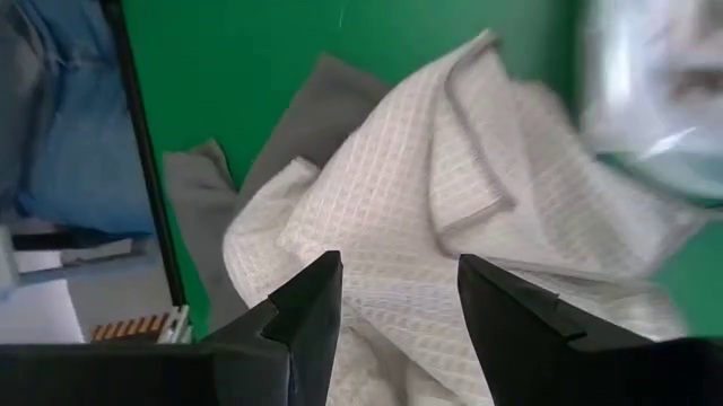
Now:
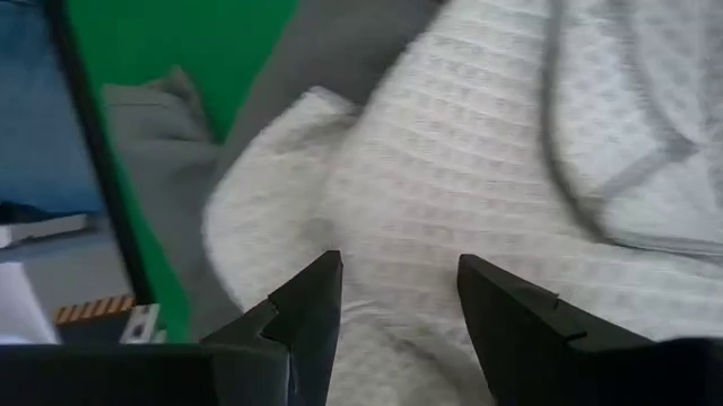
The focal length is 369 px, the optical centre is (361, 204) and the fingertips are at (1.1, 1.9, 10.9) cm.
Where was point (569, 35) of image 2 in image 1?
[437, 135]
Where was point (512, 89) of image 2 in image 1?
[407, 165]
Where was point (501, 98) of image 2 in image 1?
[401, 170]
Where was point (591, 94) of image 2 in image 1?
[450, 169]
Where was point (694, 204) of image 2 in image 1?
[521, 237]
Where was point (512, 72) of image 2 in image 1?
[407, 155]
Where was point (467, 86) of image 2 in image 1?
[380, 162]
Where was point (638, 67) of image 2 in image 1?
[480, 153]
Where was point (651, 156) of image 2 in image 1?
[488, 207]
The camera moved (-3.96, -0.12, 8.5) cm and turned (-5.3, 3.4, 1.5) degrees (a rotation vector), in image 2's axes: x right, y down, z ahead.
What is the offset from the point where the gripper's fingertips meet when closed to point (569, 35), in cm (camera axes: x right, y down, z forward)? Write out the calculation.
Same point in image 1: (437, 135)
Lens distortion: small
Corrected for the turn = (437, 135) rotated by (5.3, -3.4, -1.5) degrees = (414, 98)
Disparity in x = 414 - 569 = -155 px
Pixels from centre = 414 - 361 = 53 px
Depth = (focal length × move right - pixels from centre × move ahead) / disparity = (369 × (-3.96) - 53 × 8.5) / (-155) = (-1461.24 - 450.5) / (-155) = -1911.74 / (-155) = 12.3 cm
Right of the camera ≈ 7.1 cm
Down from the camera ≈ -5.7 cm
Offset = (right, down, depth) - fingertips = (7.1, -5.7, 12.3) - (1.1, 1.9, 10.9) = (6.0, -7.6, 1.4) cm
Between the fingers? no
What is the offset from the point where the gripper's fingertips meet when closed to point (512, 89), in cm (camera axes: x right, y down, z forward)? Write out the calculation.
Same point in image 1: (407, 165)
Lens distortion: small
Corrected for the turn = (407, 165) rotated by (5.3, -3.4, -1.5) degrees = (384, 129)
Disparity in x = 384 - 512 = -128 px
Pixels from centre = 384 - 361 = 23 px
Depth = (focal length × move right - pixels from centre × move ahead) / disparity = (369 × (-3.96) - 23 × 8.5) / (-128) = (-1461.24 - 195.5) / (-128) = -1656.74 / (-128) = 12.9 cm
Right of the camera = (x - centre x) × depth / focal length = (512 - 361) × 12.9 / 369 = 5.3 cm
Down from the camera = (y - centre y) × depth / focal length = (89 - 204) × 12.9 / 369 = -4.0 cm
Offset = (right, down, depth) - fingertips = (5.3, -4.0, 12.9) - (1.1, 1.9, 10.9) = (4.2, -5.9, 2.0) cm
Between the fingers? no
